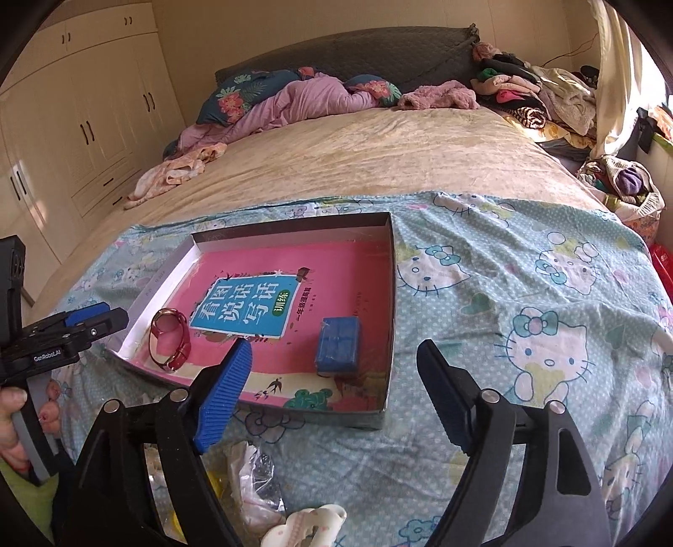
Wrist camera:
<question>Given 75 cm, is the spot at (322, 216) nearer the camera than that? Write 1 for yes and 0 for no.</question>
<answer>1</answer>
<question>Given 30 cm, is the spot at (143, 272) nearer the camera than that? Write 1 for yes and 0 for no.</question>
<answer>0</answer>
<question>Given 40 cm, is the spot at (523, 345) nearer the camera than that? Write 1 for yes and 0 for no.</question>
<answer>1</answer>
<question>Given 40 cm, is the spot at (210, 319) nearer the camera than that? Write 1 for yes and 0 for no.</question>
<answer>1</answer>
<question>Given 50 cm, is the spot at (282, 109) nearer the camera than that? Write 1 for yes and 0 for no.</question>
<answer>0</answer>
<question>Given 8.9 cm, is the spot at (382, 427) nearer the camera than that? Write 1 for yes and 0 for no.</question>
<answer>0</answer>
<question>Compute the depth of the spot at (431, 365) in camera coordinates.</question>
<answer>9.4 cm</answer>
